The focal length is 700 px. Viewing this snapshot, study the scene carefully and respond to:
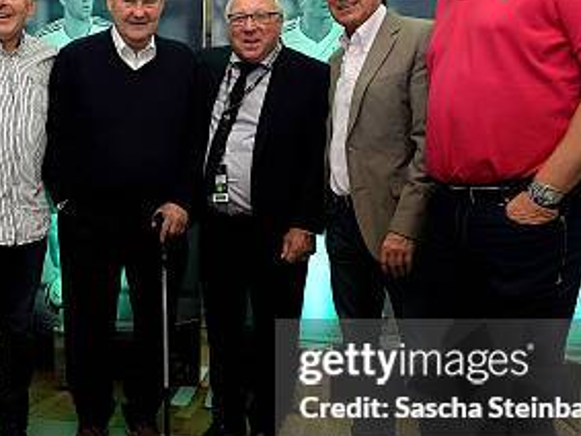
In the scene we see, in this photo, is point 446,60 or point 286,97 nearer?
point 446,60

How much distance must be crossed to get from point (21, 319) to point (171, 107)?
0.96 m

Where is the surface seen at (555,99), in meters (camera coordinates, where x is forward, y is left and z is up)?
(1.67, -0.56, 0.26)

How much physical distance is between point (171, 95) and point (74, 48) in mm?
396

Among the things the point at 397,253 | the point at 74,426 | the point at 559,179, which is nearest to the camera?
the point at 559,179

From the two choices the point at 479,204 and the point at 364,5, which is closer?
the point at 479,204

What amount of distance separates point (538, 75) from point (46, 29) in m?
2.79

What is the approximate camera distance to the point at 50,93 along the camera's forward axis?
2.44 meters

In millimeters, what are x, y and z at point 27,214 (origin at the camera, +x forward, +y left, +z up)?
(2347, 927, 13)

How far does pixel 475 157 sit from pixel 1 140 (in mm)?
1521

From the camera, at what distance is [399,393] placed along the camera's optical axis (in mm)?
2739

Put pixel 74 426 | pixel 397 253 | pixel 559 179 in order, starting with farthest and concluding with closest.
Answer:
pixel 74 426, pixel 397 253, pixel 559 179

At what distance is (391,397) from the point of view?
2777 millimetres

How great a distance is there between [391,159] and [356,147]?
0.12m

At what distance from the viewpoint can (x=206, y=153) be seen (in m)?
2.67

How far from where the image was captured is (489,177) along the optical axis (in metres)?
1.74

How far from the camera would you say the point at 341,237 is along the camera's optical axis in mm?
2501

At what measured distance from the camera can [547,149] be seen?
5.52 ft

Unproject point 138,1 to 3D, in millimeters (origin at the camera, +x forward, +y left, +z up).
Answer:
(2441, 541, 770)

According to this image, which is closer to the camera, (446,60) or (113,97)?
(446,60)

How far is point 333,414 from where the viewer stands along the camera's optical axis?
10.8ft

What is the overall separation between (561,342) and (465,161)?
467 millimetres

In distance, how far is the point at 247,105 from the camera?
2638 mm
